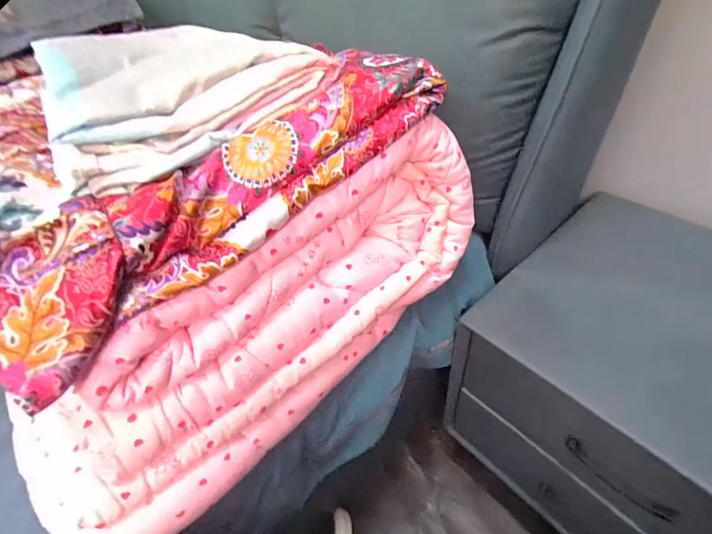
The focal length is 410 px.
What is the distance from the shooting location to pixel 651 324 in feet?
1.763

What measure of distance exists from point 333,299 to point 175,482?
0.227m

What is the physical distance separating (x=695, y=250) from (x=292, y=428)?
0.578 metres

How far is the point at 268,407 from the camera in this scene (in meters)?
0.419

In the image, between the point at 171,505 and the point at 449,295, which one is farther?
the point at 449,295

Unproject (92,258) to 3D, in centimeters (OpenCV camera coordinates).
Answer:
(-19.4, -0.6, 29.8)

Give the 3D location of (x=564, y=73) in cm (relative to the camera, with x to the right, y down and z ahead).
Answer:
(24.4, -22.6, 47.5)

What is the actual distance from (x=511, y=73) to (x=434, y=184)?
175 millimetres

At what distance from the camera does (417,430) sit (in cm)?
88.7

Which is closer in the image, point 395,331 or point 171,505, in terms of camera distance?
point 171,505

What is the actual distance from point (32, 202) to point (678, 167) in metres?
0.756

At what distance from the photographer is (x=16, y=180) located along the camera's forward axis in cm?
34.5

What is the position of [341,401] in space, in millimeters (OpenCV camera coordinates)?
(-18, 167, 504)

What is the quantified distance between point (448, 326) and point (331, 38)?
45.8 centimetres

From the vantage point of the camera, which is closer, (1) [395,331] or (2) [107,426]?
(2) [107,426]

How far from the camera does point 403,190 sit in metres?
0.483

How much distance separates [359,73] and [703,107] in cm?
45.4

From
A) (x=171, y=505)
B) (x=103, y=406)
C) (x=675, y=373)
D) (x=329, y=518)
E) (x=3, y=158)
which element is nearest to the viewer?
(x=103, y=406)

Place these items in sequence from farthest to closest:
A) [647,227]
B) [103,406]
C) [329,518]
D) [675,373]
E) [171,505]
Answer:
[329,518], [647,227], [675,373], [171,505], [103,406]

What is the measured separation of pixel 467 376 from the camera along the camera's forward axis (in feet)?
2.079

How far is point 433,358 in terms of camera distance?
583mm

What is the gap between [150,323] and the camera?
1.079 ft

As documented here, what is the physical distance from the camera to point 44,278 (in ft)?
0.943
